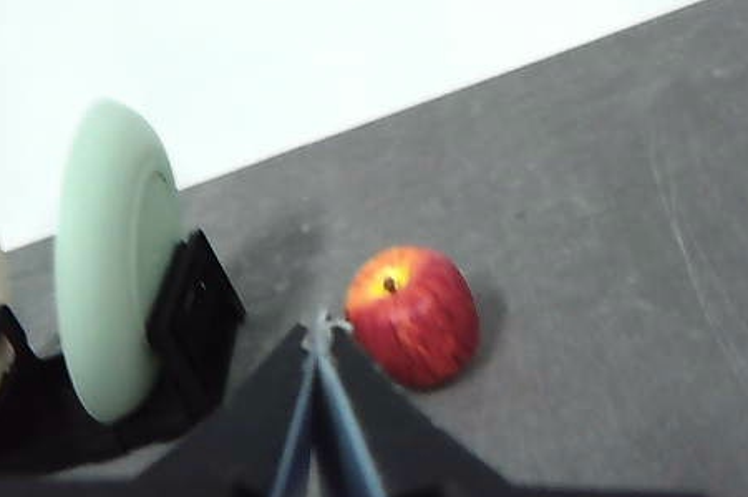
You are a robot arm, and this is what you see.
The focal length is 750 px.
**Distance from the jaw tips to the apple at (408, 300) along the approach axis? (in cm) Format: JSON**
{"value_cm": 23.0}

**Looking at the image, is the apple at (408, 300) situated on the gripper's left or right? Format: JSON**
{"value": "right"}

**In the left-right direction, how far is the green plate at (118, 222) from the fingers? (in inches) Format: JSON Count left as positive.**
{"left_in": 4.4}

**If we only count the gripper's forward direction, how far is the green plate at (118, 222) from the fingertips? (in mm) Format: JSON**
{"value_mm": 260}

